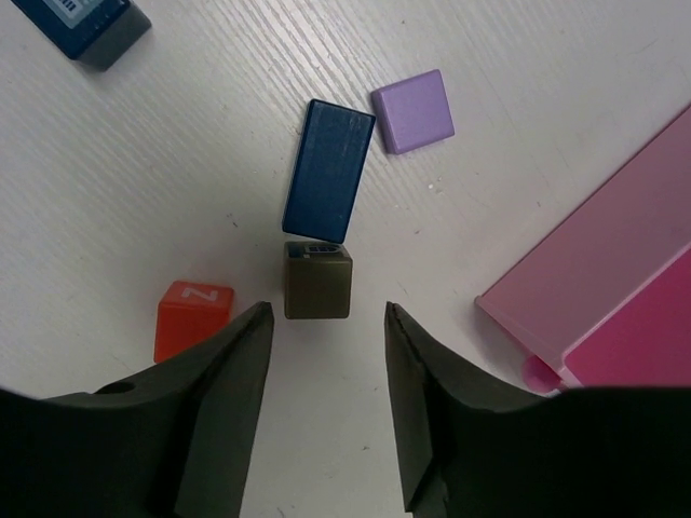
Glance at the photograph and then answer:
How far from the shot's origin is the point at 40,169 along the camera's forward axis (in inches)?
7.13

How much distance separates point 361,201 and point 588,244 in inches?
4.43

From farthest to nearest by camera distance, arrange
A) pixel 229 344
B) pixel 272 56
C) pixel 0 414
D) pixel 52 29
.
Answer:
pixel 272 56 > pixel 52 29 > pixel 229 344 > pixel 0 414

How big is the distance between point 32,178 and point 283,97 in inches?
4.51

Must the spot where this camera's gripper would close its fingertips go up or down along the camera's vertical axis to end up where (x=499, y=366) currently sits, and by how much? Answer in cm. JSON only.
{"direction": "down", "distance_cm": 4.4}

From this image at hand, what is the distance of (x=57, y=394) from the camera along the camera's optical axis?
0.212m

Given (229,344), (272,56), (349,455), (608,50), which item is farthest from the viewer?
(349,455)

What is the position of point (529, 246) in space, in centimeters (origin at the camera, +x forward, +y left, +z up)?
(23.2, -10.1, 1.0)

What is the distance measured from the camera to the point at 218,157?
0.192 metres

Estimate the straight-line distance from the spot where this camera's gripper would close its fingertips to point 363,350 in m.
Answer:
0.090

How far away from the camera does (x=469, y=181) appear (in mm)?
215

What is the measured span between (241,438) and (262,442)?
0.479 ft

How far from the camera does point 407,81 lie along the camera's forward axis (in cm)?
18.4

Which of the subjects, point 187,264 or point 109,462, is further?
point 187,264

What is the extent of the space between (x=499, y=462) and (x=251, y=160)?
6.81 inches

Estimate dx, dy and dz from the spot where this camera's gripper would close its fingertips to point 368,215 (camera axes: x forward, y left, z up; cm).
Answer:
(6.2, -1.8, 4.2)

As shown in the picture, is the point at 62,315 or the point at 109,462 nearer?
the point at 109,462

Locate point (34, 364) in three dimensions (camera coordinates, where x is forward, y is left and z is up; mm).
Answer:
(205, 153, -49)

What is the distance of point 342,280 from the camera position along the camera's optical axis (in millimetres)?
188

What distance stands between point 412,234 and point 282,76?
9.8 cm

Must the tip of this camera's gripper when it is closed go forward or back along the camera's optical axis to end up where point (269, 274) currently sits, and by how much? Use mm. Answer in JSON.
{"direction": "forward", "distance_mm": 62}

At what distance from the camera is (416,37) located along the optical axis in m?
0.191

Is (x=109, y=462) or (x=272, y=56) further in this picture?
(x=272, y=56)

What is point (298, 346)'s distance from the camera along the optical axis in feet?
0.741

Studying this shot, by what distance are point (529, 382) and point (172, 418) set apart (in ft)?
0.642

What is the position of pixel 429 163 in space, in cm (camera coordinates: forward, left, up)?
(20.9, -4.1, 5.0)

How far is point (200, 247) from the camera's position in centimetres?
20.2
